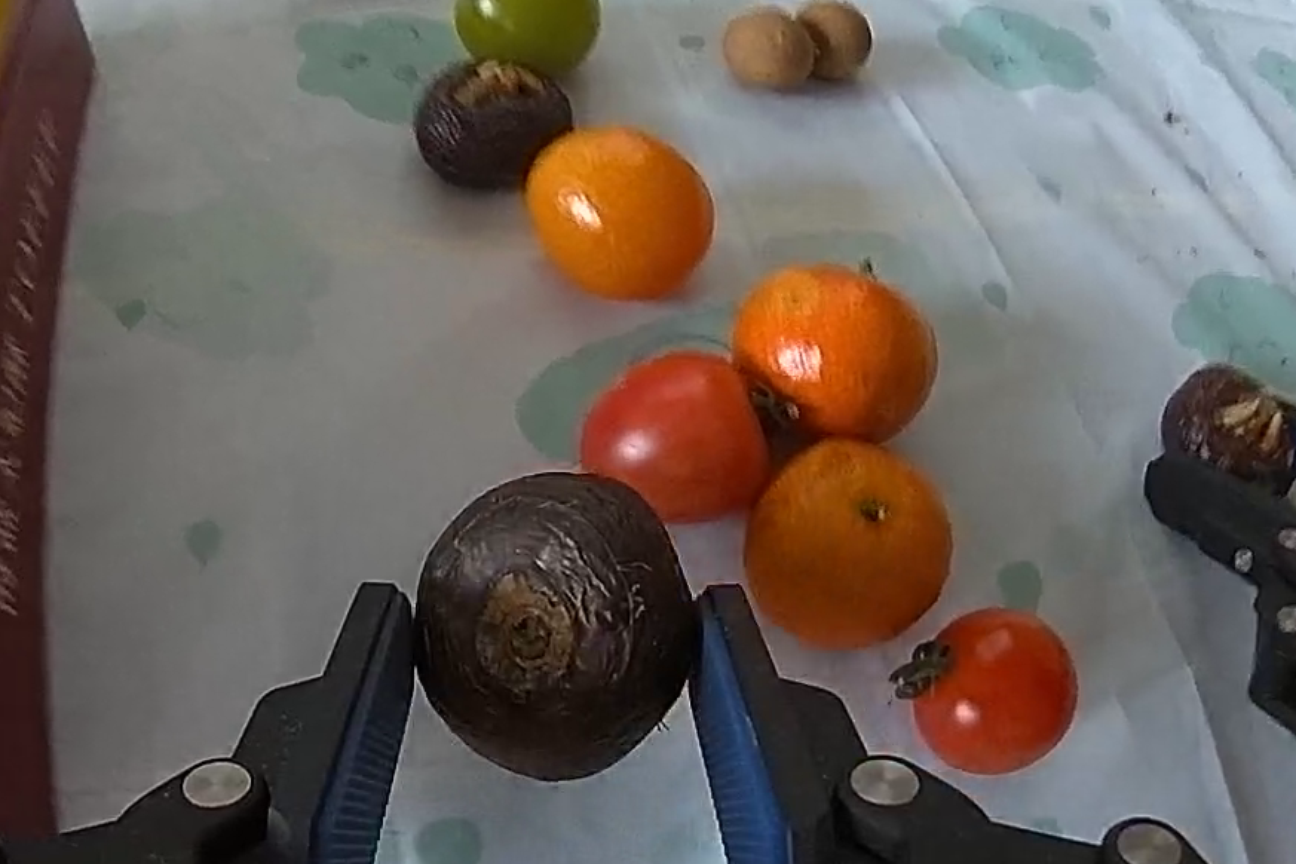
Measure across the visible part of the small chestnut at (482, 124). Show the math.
Actual span ~ 3.2 cm
Endpoints: (437, 175), (532, 71)
Span in the image = sqrt((532 - 437)**2 + (175 - 71)**2) = 141 px
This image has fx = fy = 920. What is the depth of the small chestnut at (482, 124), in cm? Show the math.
Distance = focal length * actual span / span in the image = 920 * 3.2 / 141 = 20.9 cm
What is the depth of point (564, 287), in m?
0.20
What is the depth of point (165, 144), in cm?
21.1
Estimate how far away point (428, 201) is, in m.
0.21
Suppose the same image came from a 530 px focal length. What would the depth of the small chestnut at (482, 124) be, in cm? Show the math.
Distance = focal length * actual span / span in the image = 530 * 3.2 / 141 = 12.0 cm
